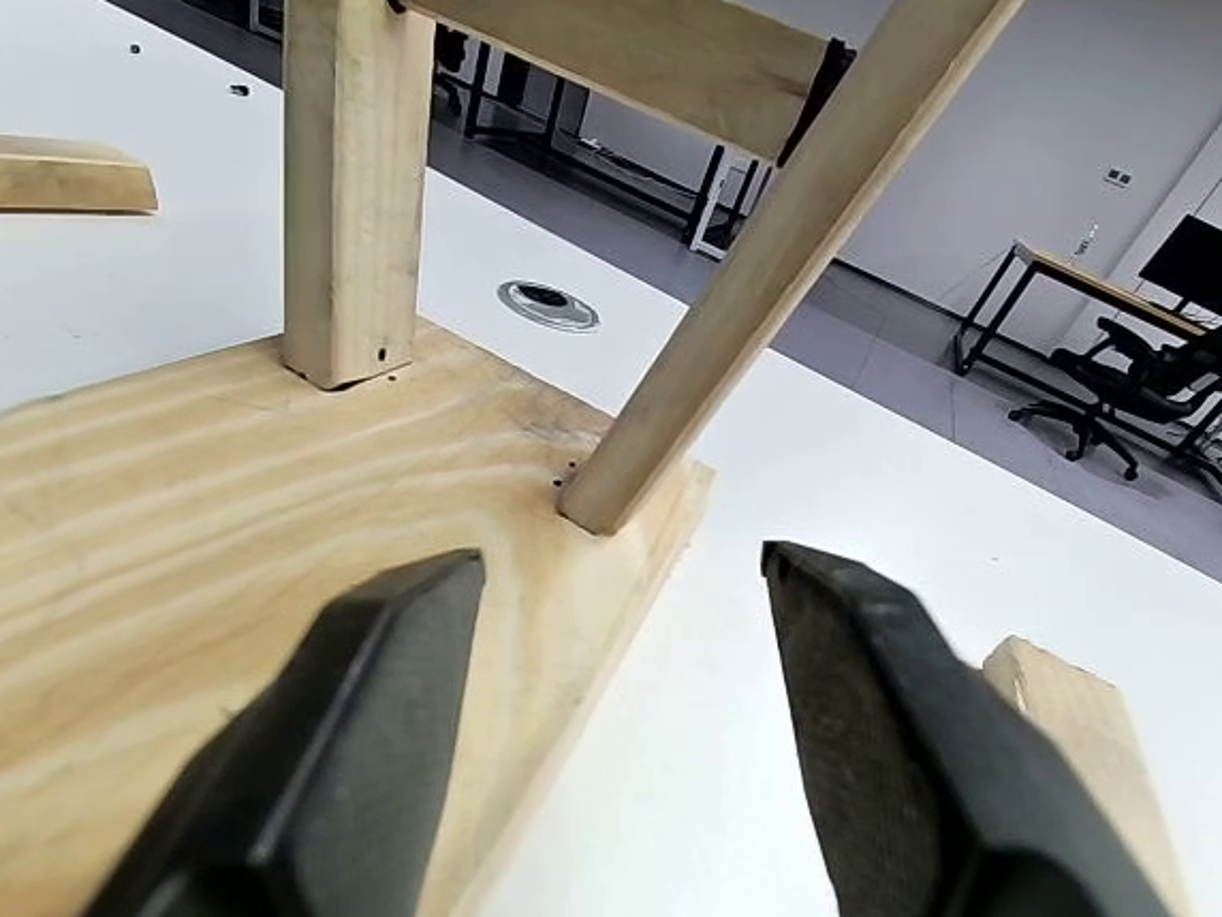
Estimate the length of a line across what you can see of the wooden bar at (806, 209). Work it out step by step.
Real span ≈ 1.9 cm
Endpoints: (775, 186), (845, 238)
Span in the image = √((845 − 775)² + (238 − 186)²) = 87 px
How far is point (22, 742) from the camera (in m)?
0.11
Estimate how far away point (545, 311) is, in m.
0.37
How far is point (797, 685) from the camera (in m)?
0.09
